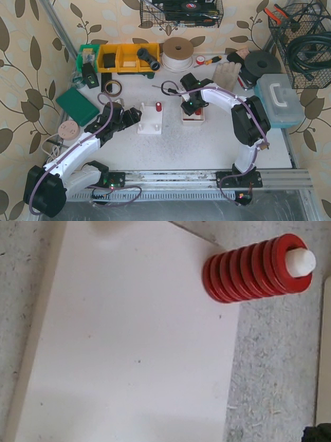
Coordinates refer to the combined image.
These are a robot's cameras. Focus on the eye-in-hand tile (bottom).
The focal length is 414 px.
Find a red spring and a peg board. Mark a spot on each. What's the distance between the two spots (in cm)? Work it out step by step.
Red spring: at (252, 270), depth ≈ 21.0 cm
Peg board: at (123, 361), depth ≈ 20.1 cm
Difference across the image ≈ 7.9 cm
Depth difference = 21.0 - 20.1 = 0.9 cm
Distance = √(difference across the image² + depth difference²) = √(7.9² + 0.9²) = 8.0 cm
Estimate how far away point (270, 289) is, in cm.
20.5
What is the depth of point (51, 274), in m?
0.188
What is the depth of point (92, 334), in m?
0.194
